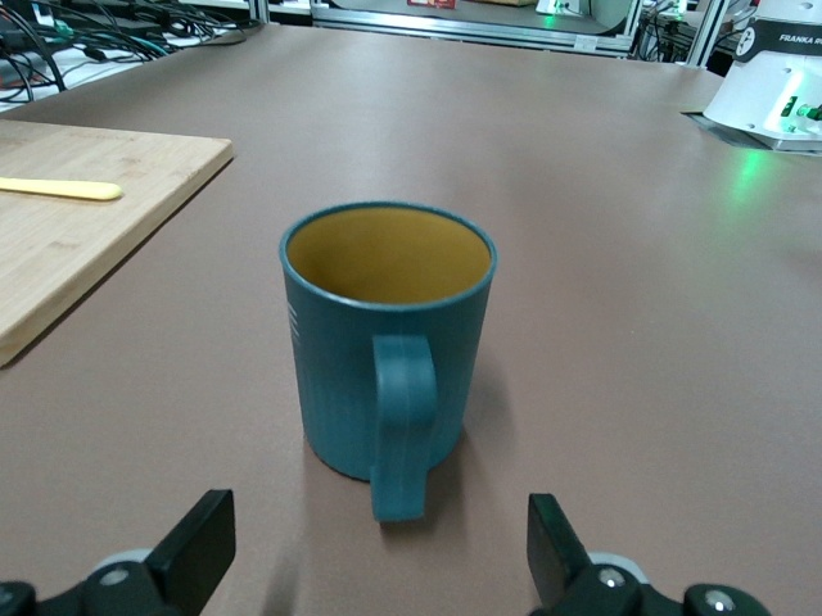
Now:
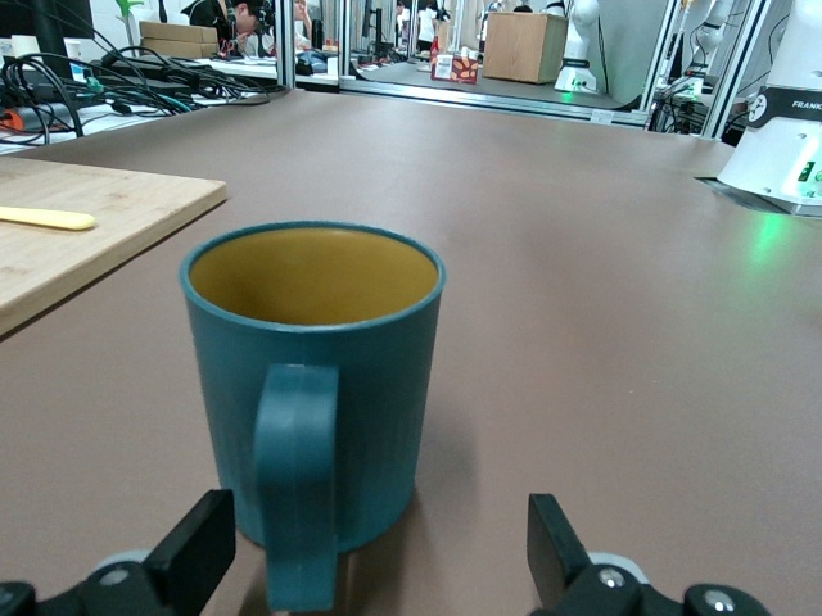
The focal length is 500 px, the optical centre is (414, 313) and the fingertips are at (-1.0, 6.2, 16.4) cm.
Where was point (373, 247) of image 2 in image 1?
[425, 224]
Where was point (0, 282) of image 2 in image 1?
[57, 258]
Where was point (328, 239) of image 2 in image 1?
[389, 218]
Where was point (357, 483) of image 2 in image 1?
[431, 422]
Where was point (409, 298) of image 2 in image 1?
[469, 274]
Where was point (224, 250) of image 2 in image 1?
[306, 232]
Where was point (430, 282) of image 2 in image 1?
[485, 259]
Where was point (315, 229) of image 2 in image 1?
[376, 209]
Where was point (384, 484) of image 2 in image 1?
[448, 422]
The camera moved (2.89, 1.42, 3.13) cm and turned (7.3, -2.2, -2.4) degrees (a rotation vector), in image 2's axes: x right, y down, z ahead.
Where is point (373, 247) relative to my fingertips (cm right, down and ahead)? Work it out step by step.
Same point in image 1: (425, 224)
Lens distortion: small
Corrected for the turn = (425, 224) rotated by (-7.3, 2.2, 2.4) degrees = (446, 289)
Parallax in x = 446 - 373 = 73 px
Pixels from centre = 446 - 414 = 32 px
Depth = (focal length * move right - pixels from centre * move ahead) / parallax = (500 * 2.89 - 32 * 3.13) / 73 = (1445 - 100.16) / 73 = 1344.84 / 73 = 18.4 cm
Right of the camera = (x - centre x) * depth / focal length = (373 - 414) * 18.4 / 500 = -1.5 cm
Down from the camera = (y - centre y) * depth / focal length = (247 - 313) * 18.4 / 500 = -2.4 cm
Offset = (right, down, depth) - fingertips = (-1.5, -2.4, 18.4) - (-1.0, 6.2, 16.4) = (-0.5, -8.6, 2.0) cm
Would closing now pinch that exact spot? no
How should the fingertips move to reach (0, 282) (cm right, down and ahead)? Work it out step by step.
Same point in image 1: (57, 258)
Lens distortion: small
Corrected for the turn = (57, 258) rotated by (-7.3, 2.2, 2.4) degrees = (89, 309)
Parallax in x = 89 - 0 = 89 px
Pixels from centre = 89 - 414 = -325 px
Depth = (focal length * move right - pixels from centre * move ahead) / parallax = (500 * 2.89 - (-325) * 3.13) / 89 = (1445 - (-1017.25)) / 89 = 2462.25 / 89 = 27.7 cm
Right of the camera: about -23.3 cm
Down from the camera: about -1.7 cm
Offset = (right, down, depth) - fingertips = (-23.3, -1.7, 27.7) - (-1.0, 6.2, 16.4) = (-22.3, -7.9, 11.3) cm
Would closing now pinch that exact spot? no
